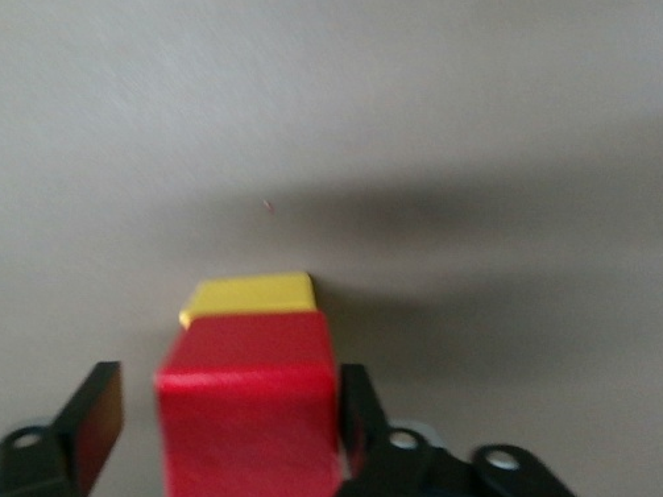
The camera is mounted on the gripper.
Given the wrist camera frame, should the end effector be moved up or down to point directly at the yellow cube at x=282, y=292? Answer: Up
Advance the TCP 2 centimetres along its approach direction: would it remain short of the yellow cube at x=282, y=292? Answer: Yes
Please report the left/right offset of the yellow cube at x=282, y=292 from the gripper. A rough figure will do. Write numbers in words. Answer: Right two centimetres
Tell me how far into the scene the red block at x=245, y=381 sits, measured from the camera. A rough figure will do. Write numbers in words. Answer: Fourteen centimetres
